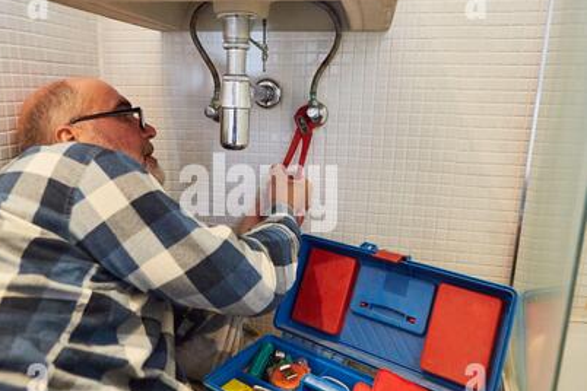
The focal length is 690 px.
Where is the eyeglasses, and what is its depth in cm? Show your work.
Pixel: (114, 114)
Edges: (69, 121), (142, 114)
Span in the image = √((142 − 69)² + (121 − 114)²) = 73 px
Actual span ≈ 12.9 cm
Distance = focal length × actual span / span in the image = 690 × 12.9 / 73 = 121.9 cm
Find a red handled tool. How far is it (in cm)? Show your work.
Pixel: (301, 136)
Edges: (286, 167), (307, 105)
Span in the image = √((307 − 286)² + (167 − 105)²) = 65 px
Actual span ≈ 12.8 cm
Distance = focal length × actual span / span in the image = 690 × 12.8 / 65 = 135.9 cm
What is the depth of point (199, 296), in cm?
103.1
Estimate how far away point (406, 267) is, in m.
1.223
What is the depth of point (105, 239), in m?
0.990
